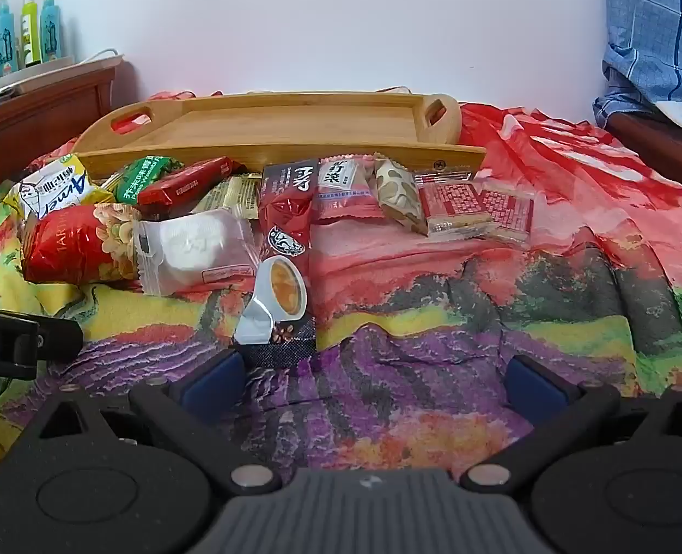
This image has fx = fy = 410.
- checking depth order, the long dark-red coffee stick @ 282,263 or the empty bamboo tray @ 291,127 nearer the camera?
a. the empty bamboo tray
b. the long dark-red coffee stick
- b.
- What distance separates the yellow packet @ 52,191 from pixel 495,213?
a. 12.0 inches
b. 8.3 inches
- a.
- 20 inches — is the yellow packet @ 52,191 closer than that to the camera?
a. No
b. Yes
- b.
- In the actual world, the red nut bag @ 76,242 is how far from the empty bamboo tray @ 291,127?
a. 5.7 inches
b. 3.1 inches
c. 10.4 inches
d. 1.7 inches
- c.
- From where this photo was taken, how far away is pixel 495,213?
a. 9.0 inches
b. 3.8 inches
c. 5.9 inches
- a.
